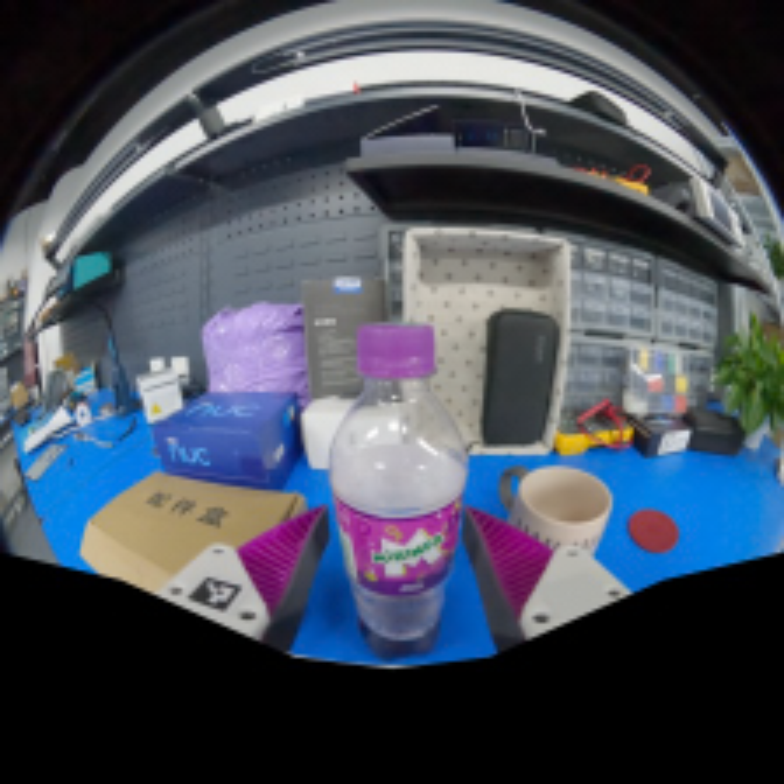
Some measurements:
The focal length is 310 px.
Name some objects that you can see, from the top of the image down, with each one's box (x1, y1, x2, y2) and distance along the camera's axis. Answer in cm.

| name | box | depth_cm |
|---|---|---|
| white fabric storage basket | [402, 228, 570, 455] | 47.1 |
| clear plastic organizer box | [570, 238, 654, 336] | 44.4 |
| gray box | [301, 276, 388, 399] | 46.3 |
| purple plastic bag | [203, 301, 308, 406] | 48.6 |
| black case | [483, 312, 560, 444] | 41.3 |
| blue box | [150, 392, 301, 490] | 33.3 |
| beige mug | [500, 466, 612, 553] | 27.5 |

